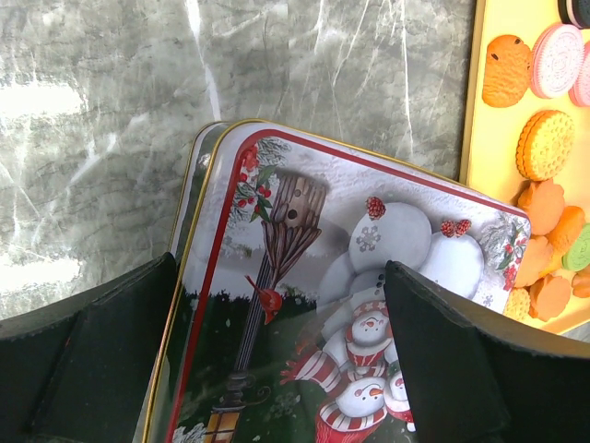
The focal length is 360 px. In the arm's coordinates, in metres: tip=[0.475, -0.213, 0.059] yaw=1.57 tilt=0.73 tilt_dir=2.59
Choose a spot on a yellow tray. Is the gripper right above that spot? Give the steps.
Yellow tray: at (492, 128)
Spot straight below the gripper: (279, 266)
Error right in the image: about 0.165 m
Error up in the image: about 0.055 m
Image right, in the arm's axes = (cos(yaw), sin(yaw)) = (cos(1.57), sin(1.57)) = (0.001, 1.000)
Image up, in the arm's axes = (-sin(yaw), cos(yaw)) = (-1.000, 0.001)
Move = error right * image right + error up * image up = 0.165 * (0.001, 1.000) + 0.055 * (-1.000, 0.001) = (-0.055, 0.165) m
Target = tip + move = (0.475, -0.213) + (-0.055, 0.165) = (0.420, -0.048) m
Length of the move = sqrt((-0.055)^2 + 0.165^2) = 0.174 m
Lined up (within 0.02 m)? 0.174 >= 0.02, so no
